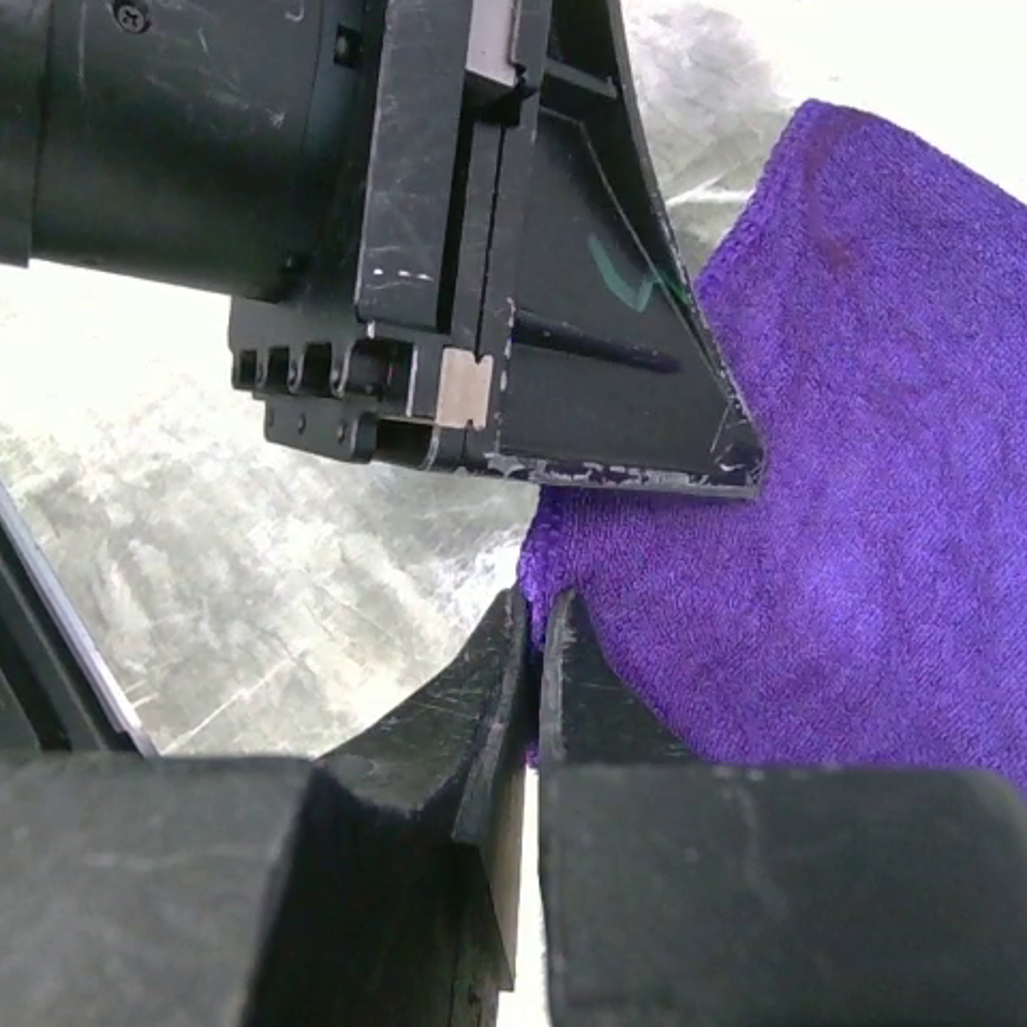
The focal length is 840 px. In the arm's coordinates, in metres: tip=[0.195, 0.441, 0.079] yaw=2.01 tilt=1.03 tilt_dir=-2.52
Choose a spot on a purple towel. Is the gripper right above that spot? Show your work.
Purple towel: pixel (978, 572)
Spot straight below the gripper: (623, 613)
Offset right in the image ≈ 0.079 m
Offset up in the image ≈ 0.008 m
Image right, in the arm's axes = (cos(yaw), sin(yaw)) = (cos(2.01), sin(2.01)) = (-0.425, 0.905)
Image up, in the arm's axes = (-sin(yaw), cos(yaw)) = (-0.905, -0.425)
Move = offset right · image right + offset up · image up = 0.079 · (-0.425, 0.905) + 0.008 · (-0.905, -0.425) = (-0.041, 0.068) m
Target = tip + move = (0.195, 0.441) + (-0.041, 0.068) = (0.154, 0.509) m
Length of the move = √((-0.041)² + 0.068²) = 0.079 m
Lined up (within 0.02 m)? 0.079 ≥ 0.02, so no
